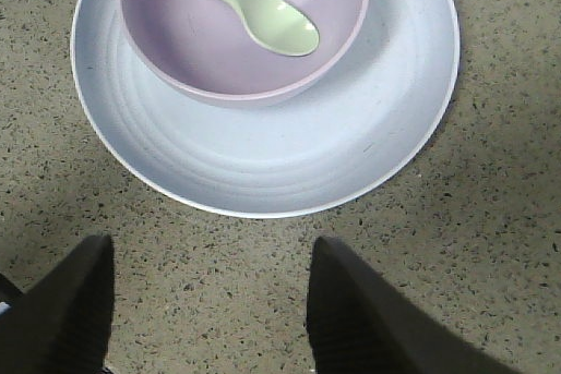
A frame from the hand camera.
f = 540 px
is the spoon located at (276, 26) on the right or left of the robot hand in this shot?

Right.

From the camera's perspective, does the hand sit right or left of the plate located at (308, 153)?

Left.

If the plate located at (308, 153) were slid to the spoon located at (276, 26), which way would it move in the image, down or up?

Up.

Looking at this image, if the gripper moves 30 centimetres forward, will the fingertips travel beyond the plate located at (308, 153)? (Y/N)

Y.

